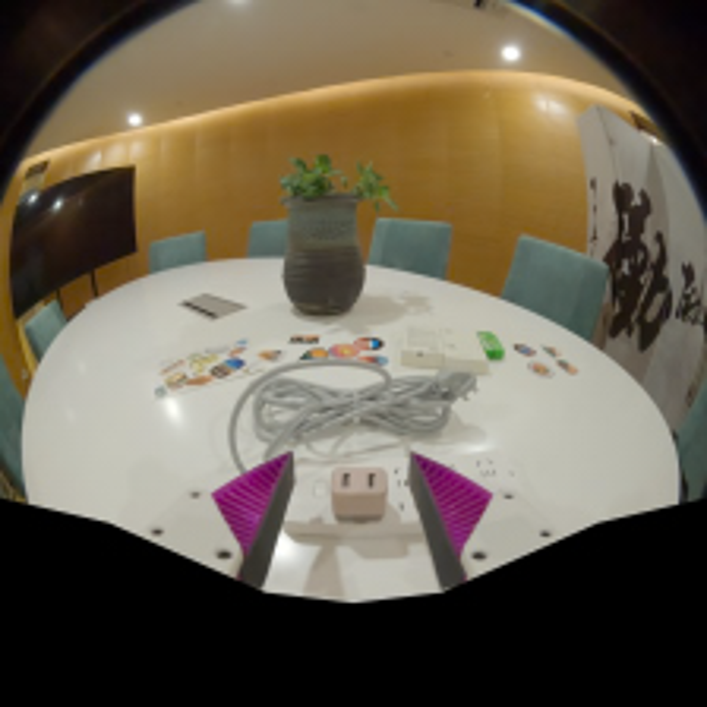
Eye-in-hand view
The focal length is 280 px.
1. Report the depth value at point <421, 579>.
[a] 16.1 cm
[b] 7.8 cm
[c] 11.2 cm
[a]
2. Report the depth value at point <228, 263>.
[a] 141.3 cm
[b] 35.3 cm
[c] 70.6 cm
[a]
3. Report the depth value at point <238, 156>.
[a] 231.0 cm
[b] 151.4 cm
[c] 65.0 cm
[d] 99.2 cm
[a]
